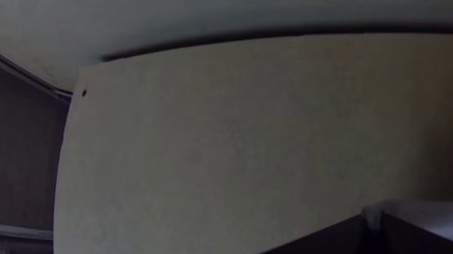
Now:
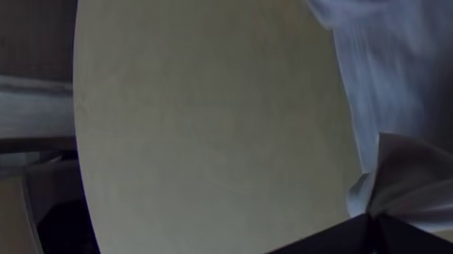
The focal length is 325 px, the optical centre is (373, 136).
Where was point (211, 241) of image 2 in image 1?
out of view
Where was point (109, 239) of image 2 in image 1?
out of view
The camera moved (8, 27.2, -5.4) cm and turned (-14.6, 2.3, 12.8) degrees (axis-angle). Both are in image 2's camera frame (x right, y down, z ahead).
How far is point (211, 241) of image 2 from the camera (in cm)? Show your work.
Same point in image 1: out of view, so can't triangulate
Depth ≈ 22.6 cm
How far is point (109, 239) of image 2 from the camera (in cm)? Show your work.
Same point in image 1: out of view, so can't triangulate
Depth ≈ 23.6 cm
